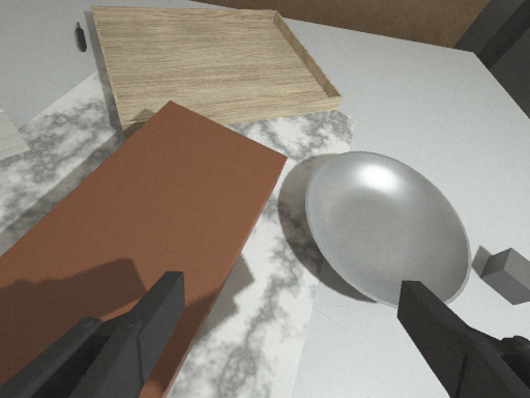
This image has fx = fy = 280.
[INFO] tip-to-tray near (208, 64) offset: left 0.100 meters, up 0.169 meters and forward 0.285 meters
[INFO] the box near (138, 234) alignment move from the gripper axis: left 0.102 meters and up 0.011 meters
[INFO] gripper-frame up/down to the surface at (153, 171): up 0.049 meters
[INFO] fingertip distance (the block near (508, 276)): 0.262 meters
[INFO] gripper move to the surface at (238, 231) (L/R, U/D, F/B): left 0.035 meters, up 0.007 meters and forward 0.072 meters
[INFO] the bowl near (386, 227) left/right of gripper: right
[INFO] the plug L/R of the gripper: left
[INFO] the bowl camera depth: 0.302 meters
